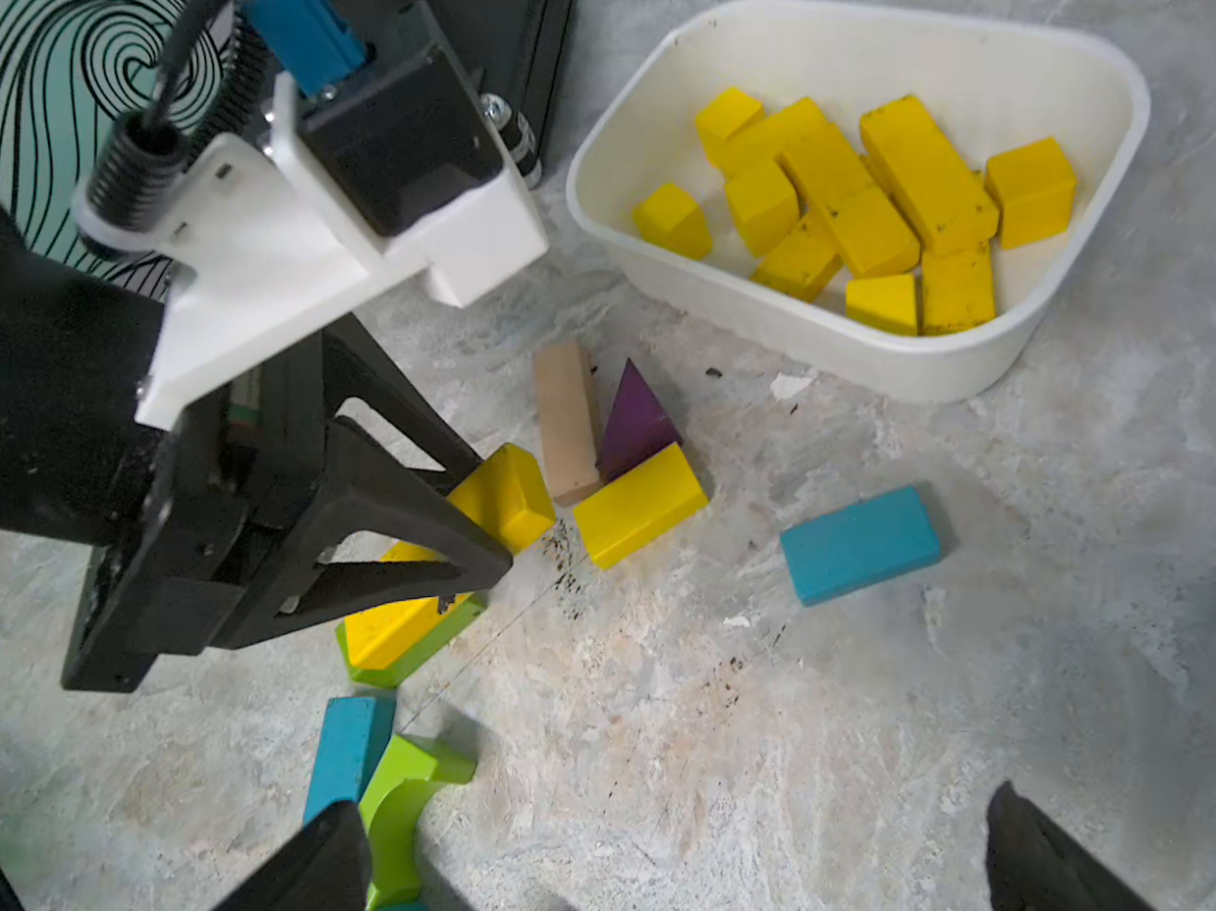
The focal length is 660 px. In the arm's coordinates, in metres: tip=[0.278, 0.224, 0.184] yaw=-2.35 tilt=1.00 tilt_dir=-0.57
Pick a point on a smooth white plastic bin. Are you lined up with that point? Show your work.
Smooth white plastic bin: at (1013, 83)
Spot straight below the gripper: (810, 849)
Offset right in the picture: about 0.127 m
Offset up in the picture: about 0.291 m
Picture right, in the arm's axes = (cos(yaw), sin(yaw)) = (cos(-2.35), sin(-2.35)) = (-0.703, -0.711)
Picture up, in the arm's axes = (-sin(yaw), cos(yaw)) = (0.711, -0.703)
Move = offset right * picture right + offset up * picture up = 0.127 * (-0.703, -0.711) + 0.291 * (0.711, -0.703) = (0.118, -0.295) m
New position = tip + move = (0.278, 0.224) + (0.118, -0.295) = (0.396, -0.071) m
Length of the move = sqrt(0.118^2 + (-0.295)^2) = 0.318 m
Lined up (within 0.02 m)? 0.318 >= 0.02, so no
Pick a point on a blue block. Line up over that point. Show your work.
Blue block: at (850, 550)
Spot straight below the gripper: (810, 849)
Offset right in the picture: about 0.028 m
Offset up in the picture: about 0.102 m
Picture right, in the arm's axes = (cos(yaw), sin(yaw)) = (cos(-2.35), sin(-2.35)) = (-0.703, -0.711)
Picture up, in the arm's axes = (-sin(yaw), cos(yaw)) = (0.711, -0.703)
Move = offset right * picture right + offset up * picture up = 0.028 * (-0.703, -0.711) + 0.102 * (0.711, -0.703) = (0.053, -0.092) m
New position = tip + move = (0.278, 0.224) + (0.053, -0.092) = (0.331, 0.132) m
Length of the move = sqrt(0.053^2 + (-0.092)^2) = 0.106 m
Lined up before moving (within 0.02 m)? 0.106 >= 0.02, so no
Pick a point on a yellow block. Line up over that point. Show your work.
Yellow block: at (653, 497)
Spot straight below the gripper: (810, 849)
Offset right in the picture: about -0.058 m
Offset up in the picture: about 0.135 m
Picture right, in the arm's axes = (cos(yaw), sin(yaw)) = (cos(-2.35), sin(-2.35)) = (-0.703, -0.711)
Picture up, in the arm's axes = (-sin(yaw), cos(yaw)) = (0.711, -0.703)
Move = offset right * picture right + offset up * picture up = -0.058 * (-0.703, -0.711) + 0.135 * (0.711, -0.703) = (0.137, -0.054) m
New position = tip + move = (0.278, 0.224) + (0.137, -0.054) = (0.415, 0.170) m
Length of the move = sqrt(0.137^2 + (-0.054)^2) = 0.147 m
Lined up before moving (within 0.02 m)? 0.147 >= 0.02, so no
